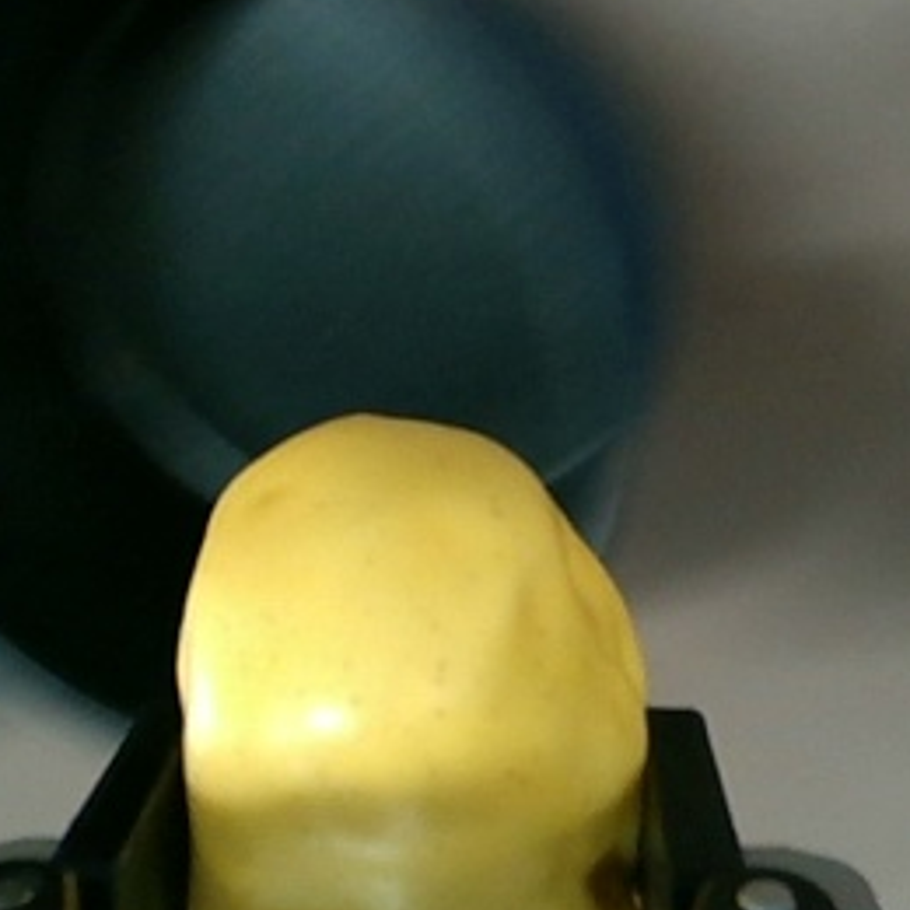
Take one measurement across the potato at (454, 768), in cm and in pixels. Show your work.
Real size ≈ 4.5 cm
Edges: (183, 768), (645, 768)
Apparent size = 645 − 183 = 462 px
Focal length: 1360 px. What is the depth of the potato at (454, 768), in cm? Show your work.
Depth = focal length × real size ÷ apparent size = 1360 × 4.5 ÷ 462 = 13.2 cm
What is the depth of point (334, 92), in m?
0.29
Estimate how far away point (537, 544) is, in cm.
13.6
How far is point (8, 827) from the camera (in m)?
0.39
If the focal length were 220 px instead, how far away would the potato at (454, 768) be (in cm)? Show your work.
Depth = focal length × real size ÷ apparent size = 220 × 4.5 ÷ 462 = 2.1 cm
